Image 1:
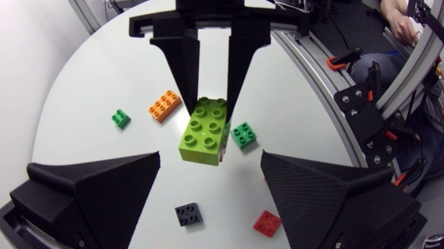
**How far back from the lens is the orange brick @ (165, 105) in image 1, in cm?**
33.2 cm

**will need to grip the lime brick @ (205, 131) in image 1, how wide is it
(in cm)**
3.2 cm

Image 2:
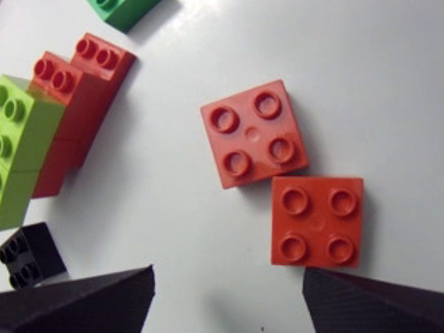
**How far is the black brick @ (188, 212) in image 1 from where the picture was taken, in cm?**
22.7 cm

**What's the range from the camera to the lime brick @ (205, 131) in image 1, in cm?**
14.3 cm

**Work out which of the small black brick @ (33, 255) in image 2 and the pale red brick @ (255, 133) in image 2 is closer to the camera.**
the pale red brick

